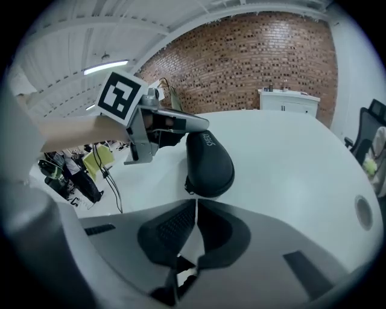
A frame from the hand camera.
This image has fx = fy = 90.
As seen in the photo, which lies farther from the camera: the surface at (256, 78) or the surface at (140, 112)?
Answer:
Between the surface at (256, 78) and the surface at (140, 112), the greater distance from the camera belongs to the surface at (256, 78).
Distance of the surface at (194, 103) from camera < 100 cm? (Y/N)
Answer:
N
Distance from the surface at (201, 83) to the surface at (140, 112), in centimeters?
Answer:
The 3D distance between the surface at (140, 112) and the surface at (201, 83) comes to 219 cm.
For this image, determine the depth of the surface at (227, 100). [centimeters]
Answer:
The surface at (227, 100) has a depth from the camera of 168 cm.
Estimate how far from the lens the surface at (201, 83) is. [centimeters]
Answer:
Looking through the camera, the surface at (201, 83) is about 170 cm away.
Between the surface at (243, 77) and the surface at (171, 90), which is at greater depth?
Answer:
From the camera's viewpoint, the farther of the surface at (243, 77) and the surface at (171, 90) is the surface at (171, 90).
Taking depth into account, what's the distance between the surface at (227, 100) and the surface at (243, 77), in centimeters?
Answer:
From the surface at (227, 100) to the surface at (243, 77) it is 55 cm.
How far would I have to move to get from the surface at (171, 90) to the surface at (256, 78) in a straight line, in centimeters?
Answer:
The distance from the surface at (171, 90) to the surface at (256, 78) is 170 cm.
